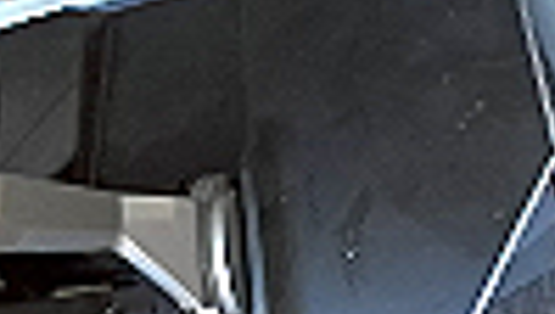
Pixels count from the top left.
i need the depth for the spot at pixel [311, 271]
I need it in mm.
404 millimeters
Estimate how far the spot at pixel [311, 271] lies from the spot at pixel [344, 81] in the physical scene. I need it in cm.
16.8 centimeters
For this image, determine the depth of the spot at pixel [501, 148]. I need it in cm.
40.2 centimeters
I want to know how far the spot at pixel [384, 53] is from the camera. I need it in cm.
44.5 centimeters
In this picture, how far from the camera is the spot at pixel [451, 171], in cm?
40.5 centimeters
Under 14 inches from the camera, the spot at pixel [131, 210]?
yes
